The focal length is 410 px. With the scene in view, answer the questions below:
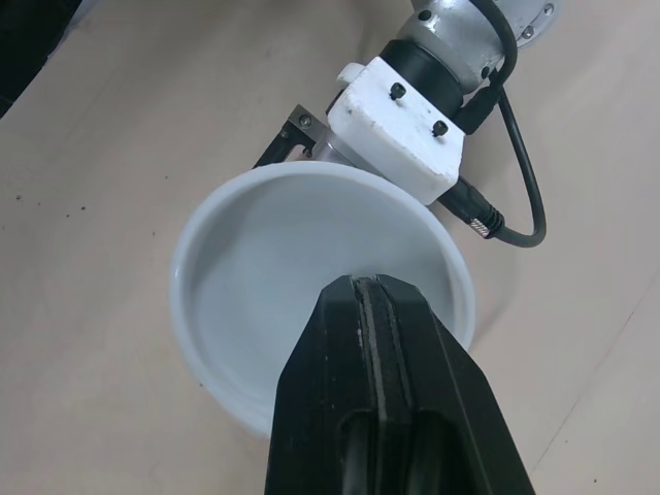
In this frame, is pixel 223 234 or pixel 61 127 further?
pixel 61 127

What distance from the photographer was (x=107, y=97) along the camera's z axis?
0.221 metres

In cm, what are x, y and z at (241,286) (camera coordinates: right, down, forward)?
(-2.2, 0.8, 9.8)

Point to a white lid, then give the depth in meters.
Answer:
(269, 279), 0.101 meters

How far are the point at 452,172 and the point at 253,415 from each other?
0.324 ft

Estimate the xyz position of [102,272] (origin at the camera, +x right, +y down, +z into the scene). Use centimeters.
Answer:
(-13.0, 1.2, 22.7)

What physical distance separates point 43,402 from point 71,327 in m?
0.046

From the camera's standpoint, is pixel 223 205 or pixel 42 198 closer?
pixel 223 205

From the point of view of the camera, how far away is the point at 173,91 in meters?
0.226

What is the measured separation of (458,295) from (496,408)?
36 millimetres

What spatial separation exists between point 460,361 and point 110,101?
23.5cm

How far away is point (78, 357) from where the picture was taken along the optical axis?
0.229m

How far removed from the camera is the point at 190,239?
0.276 ft

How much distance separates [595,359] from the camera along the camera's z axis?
1.009 feet

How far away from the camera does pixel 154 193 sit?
0.751ft

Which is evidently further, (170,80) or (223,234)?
(170,80)

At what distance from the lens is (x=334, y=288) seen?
0.089m

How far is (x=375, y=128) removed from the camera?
13.1 cm
